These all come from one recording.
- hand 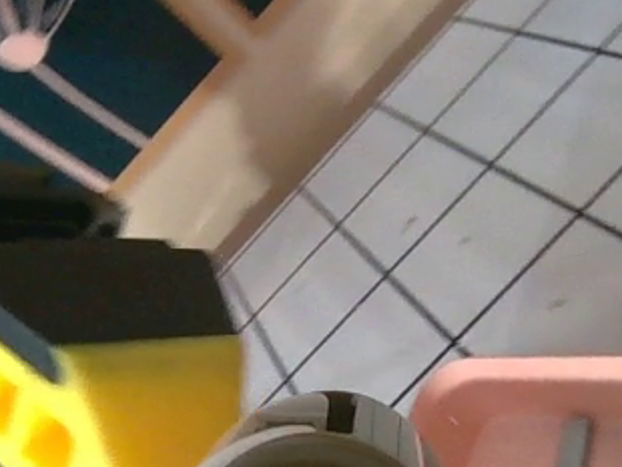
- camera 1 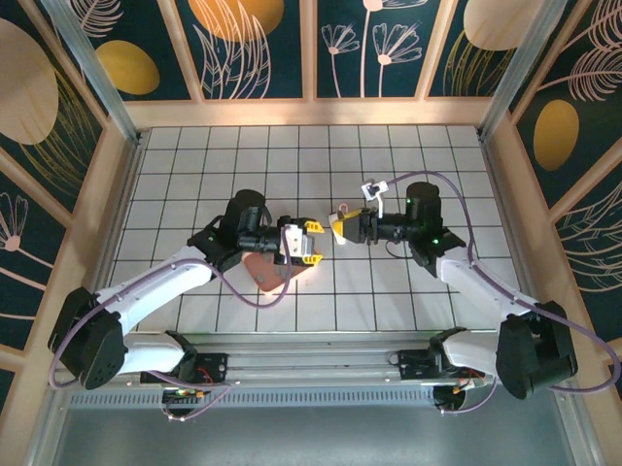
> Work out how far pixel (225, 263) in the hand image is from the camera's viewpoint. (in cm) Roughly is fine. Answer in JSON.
{"answer_cm": 74}
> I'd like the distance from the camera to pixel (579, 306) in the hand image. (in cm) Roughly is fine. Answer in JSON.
{"answer_cm": 41}
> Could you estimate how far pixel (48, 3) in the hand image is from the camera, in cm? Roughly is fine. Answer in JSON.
{"answer_cm": 68}
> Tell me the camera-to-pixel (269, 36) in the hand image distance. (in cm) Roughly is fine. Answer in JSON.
{"answer_cm": 75}
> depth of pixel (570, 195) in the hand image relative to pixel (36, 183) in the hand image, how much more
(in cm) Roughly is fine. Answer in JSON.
{"answer_cm": 29}
